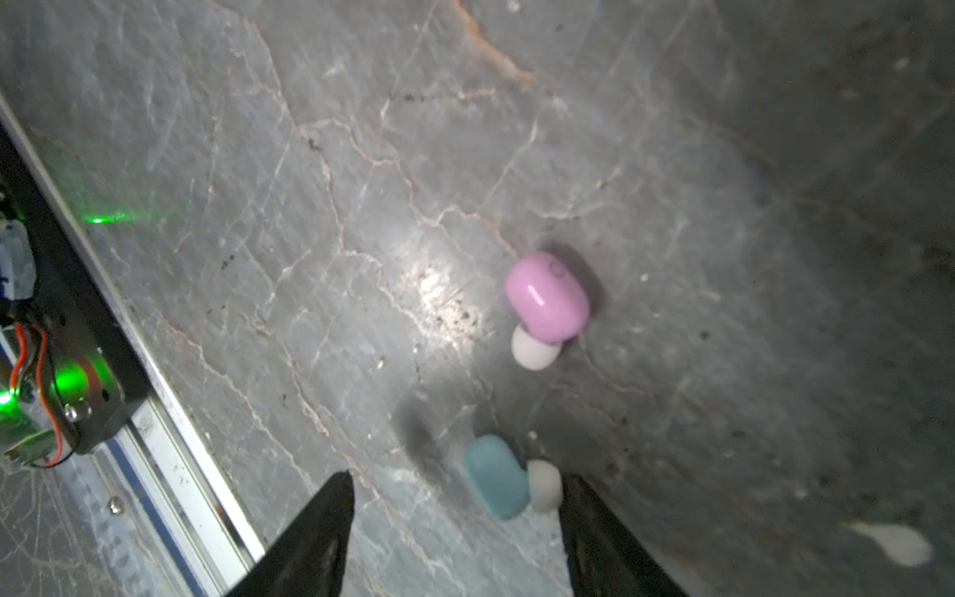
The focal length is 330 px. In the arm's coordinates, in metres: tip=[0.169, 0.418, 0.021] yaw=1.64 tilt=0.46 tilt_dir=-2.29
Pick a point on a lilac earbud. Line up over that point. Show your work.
Lilac earbud: pixel (545, 291)
Spot straight below the gripper: (465, 484)
Gap right in the picture ≈ 0.022 m
Gap up in the picture ≈ 0.055 m
Picture right, in the arm's axes = (cos(yaw), sin(yaw)) = (cos(1.64), sin(1.64)) = (-0.069, 0.998)
Picture up, in the arm's axes = (-sin(yaw), cos(yaw)) = (-0.998, -0.069)
Move = gap right × picture right + gap up × picture up = 0.022 × (-0.069, 0.998) + 0.055 × (-0.998, -0.069) = (-0.056, 0.018) m
Goal = tip + move = (0.169, 0.418) + (-0.056, 0.018) = (0.113, 0.436) m
Distance to move = √((-0.056)² + 0.018²) = 0.059 m
Already lined up (within 0.02 m)? 0.059 ≥ 0.02, so no
